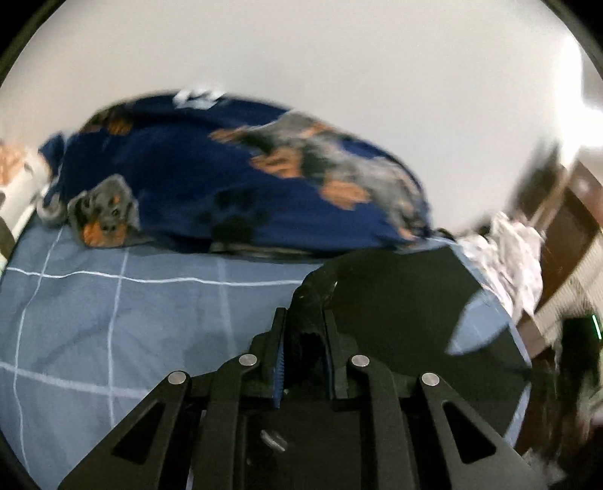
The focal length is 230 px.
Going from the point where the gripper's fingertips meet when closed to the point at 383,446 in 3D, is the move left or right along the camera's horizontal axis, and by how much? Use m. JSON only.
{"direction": "right", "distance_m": 0.021}

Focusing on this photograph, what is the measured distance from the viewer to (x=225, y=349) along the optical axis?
0.207 m

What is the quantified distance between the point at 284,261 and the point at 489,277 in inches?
40.32

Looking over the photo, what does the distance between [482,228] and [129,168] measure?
152.3cm

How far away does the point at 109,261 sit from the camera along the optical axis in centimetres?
20.5

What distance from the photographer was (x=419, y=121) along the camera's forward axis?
0.461 metres

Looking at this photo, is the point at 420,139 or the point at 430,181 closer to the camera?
the point at 420,139

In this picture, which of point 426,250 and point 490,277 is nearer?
point 426,250

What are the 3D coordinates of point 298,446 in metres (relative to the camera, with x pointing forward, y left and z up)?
(0.147, 0.003, -0.161)

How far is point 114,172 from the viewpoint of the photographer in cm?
20.0

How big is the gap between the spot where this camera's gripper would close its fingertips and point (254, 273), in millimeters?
173

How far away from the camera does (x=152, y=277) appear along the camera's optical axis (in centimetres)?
22.3

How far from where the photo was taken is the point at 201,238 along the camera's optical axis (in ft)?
0.863

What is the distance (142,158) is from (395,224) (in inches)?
16.31

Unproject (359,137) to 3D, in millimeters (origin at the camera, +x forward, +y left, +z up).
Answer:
(452, -126, 260)

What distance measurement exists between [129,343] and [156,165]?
19.5 centimetres

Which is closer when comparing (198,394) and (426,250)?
(198,394)

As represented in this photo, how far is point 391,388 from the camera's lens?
0.211 feet

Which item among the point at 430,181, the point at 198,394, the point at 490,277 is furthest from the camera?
the point at 490,277

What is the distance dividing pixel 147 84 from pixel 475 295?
897mm

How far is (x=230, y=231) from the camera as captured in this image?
0.270 metres

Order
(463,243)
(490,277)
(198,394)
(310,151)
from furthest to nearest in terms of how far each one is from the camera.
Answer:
(463,243) > (490,277) > (310,151) > (198,394)

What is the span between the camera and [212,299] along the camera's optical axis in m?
0.240

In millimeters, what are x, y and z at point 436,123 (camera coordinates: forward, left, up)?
(478, -366, 357)

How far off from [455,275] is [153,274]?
670mm

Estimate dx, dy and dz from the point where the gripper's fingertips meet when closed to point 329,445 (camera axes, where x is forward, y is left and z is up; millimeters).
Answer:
(25, -25, -135)

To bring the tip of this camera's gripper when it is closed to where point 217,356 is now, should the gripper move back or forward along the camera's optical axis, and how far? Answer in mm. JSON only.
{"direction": "forward", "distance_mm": 67}
